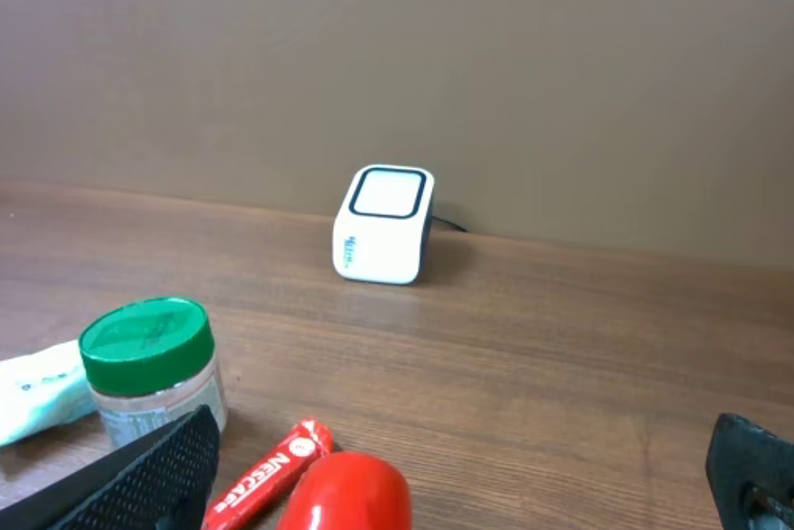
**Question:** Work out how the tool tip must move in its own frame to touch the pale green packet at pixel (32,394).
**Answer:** left by 27.0 cm / down by 14.0 cm / forward by 17.4 cm

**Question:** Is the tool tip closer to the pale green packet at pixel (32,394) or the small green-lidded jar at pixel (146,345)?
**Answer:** the small green-lidded jar

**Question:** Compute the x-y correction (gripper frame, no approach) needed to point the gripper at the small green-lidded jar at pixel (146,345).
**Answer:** left by 17.4 cm / down by 9.0 cm

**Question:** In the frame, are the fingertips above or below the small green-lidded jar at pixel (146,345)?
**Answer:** below

